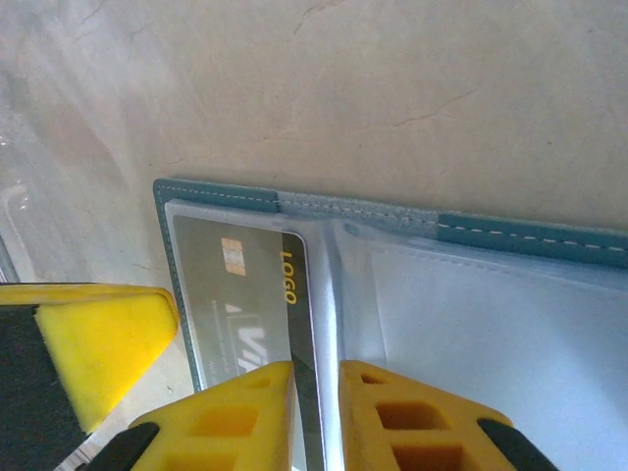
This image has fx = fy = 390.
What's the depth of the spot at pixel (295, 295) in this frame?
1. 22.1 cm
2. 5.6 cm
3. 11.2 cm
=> 3.
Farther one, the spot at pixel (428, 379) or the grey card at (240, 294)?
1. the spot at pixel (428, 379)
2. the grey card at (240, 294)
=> 2.
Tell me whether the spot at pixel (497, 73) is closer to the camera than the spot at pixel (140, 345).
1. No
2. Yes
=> 2.
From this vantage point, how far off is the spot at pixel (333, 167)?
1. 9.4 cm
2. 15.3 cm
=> 1.
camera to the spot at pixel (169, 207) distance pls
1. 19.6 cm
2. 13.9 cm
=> 2.
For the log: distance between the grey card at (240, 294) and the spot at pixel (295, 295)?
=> 2.5 cm.
